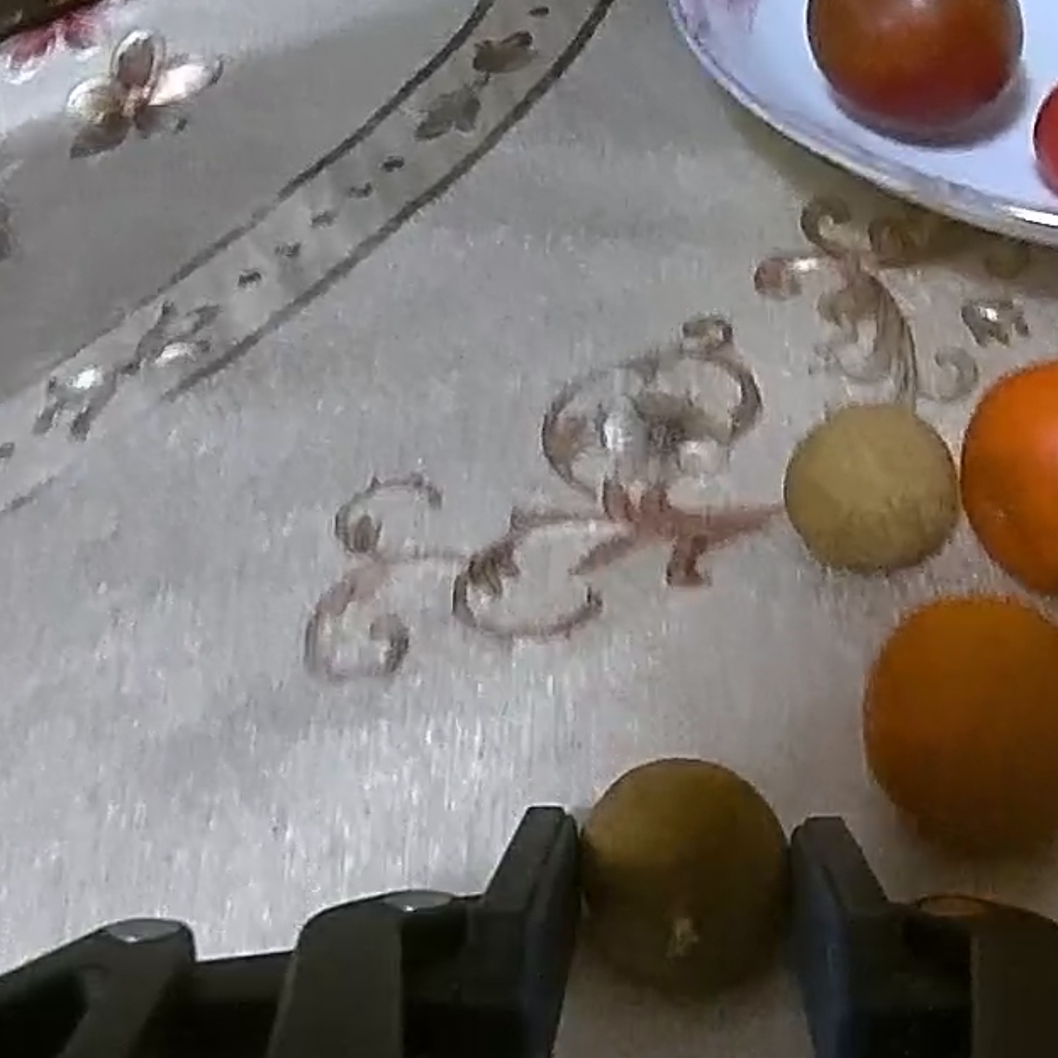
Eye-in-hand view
Treating the picture as a map oriented with south at the top, which is further south: the brown-green round fruit near (677, 845) or the dark red tomato near (913, 19)?
Answer:
the dark red tomato
Which side of the brown-green round fruit near (677, 845), left or right in the camera view, faces away from the pale round fruit near (865, 478)?
Answer:
left
To pan the camera from the dark red tomato near (913, 19) toward the brown-green round fruit near (677, 845), which way should it not turn, right or left?
Answer:
right
